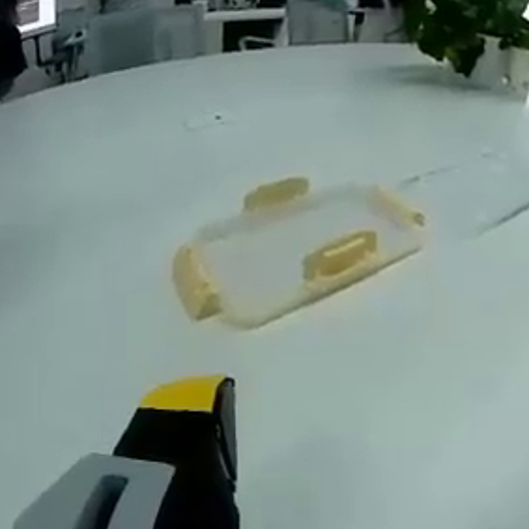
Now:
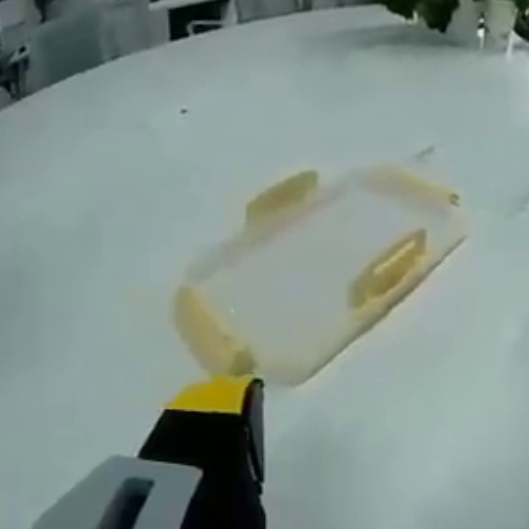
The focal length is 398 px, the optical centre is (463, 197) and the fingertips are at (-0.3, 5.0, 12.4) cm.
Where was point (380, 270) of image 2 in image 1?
[330, 254]
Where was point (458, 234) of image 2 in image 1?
[414, 245]
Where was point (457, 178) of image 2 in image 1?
[431, 202]
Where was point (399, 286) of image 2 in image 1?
[348, 273]
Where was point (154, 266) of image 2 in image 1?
[164, 229]
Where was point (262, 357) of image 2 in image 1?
[227, 304]
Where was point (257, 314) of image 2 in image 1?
[233, 274]
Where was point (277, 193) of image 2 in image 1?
[271, 191]
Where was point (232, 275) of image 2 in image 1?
[222, 245]
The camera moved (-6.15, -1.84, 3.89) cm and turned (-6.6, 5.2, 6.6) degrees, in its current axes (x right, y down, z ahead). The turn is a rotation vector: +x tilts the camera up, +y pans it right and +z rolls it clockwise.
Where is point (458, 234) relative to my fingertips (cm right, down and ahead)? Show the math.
Match in image 1: (414, 245)
Lens distortion: small
Corrected for the turn = (414, 245) rotated by (6.6, -5.2, -6.6) degrees = (381, 207)
Parallax in x = 381 - 458 = -77 px
Pixels from centre = 381 - 463 = -82 px
Depth = (focal length * move right - pixels from centre * move ahead) / parallax = (398 * (-6.15) - (-82) * 3.89) / (-77) = (-2447.7 - (-318.98)) / (-77) = -2128.72 / (-77) = 27.6 cm
Right of the camera = (x - centre x) * depth / focal length = (458 - 463) * 27.6 / 398 = -0.3 cm
Down from the camera = (y - centre y) * depth / focal length = (234 - 197) * 27.6 / 398 = 2.6 cm
Offset = (right, down, depth) - fingertips = (-0.3, 2.6, 27.6) - (-0.3, 5.0, 12.4) = (0.0, -2.4, 15.2) cm
Between the fingers? no
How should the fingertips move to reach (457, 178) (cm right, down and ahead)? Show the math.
Match in image 1: (431, 202)
Lens distortion: small
Corrected for the turn = (431, 202) rotated by (6.6, -5.2, -6.6) degrees = (392, 162)
Parallax in x = 392 - 457 = -65 px
Pixels from centre = 392 - 463 = -71 px
Depth = (focal length * move right - pixels from centre * move ahead) / parallax = (398 * (-6.15) - (-71) * 3.89) / (-65) = (-2447.7 - (-276.19)) / (-65) = -2171.51 / (-65) = 33.4 cm
Right of the camera = (x - centre x) * depth / focal length = (457 - 463) * 33.4 / 398 = -0.5 cm
Down from the camera = (y - centre y) * depth / focal length = (178 - 197) * 33.4 / 398 = -1.6 cm
Offset = (right, down, depth) - fingertips = (-0.5, -1.6, 33.4) - (-0.3, 5.0, 12.4) = (-0.2, -6.6, 21.0) cm
Between the fingers? no
